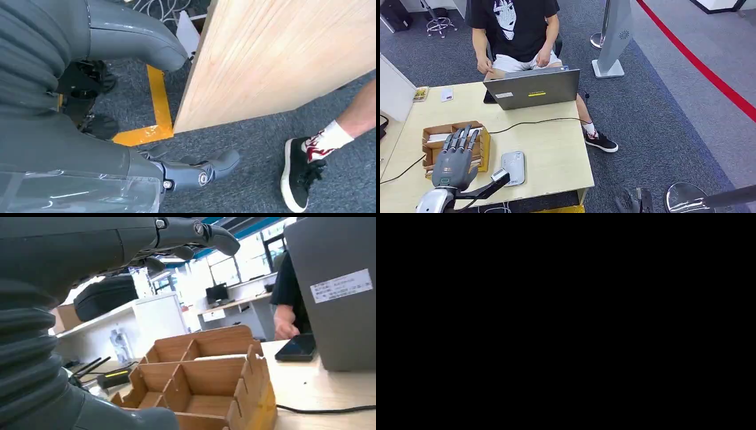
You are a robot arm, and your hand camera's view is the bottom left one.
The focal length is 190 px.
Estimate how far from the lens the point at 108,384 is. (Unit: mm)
586 mm.
